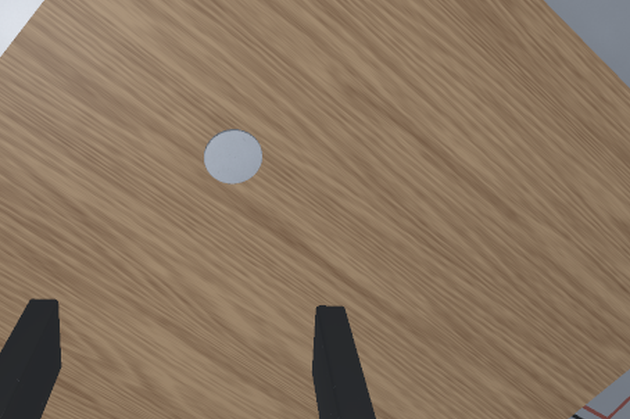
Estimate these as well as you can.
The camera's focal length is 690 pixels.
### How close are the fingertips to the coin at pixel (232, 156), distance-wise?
132 millimetres, roughly.

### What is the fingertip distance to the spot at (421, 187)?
approx 172 millimetres

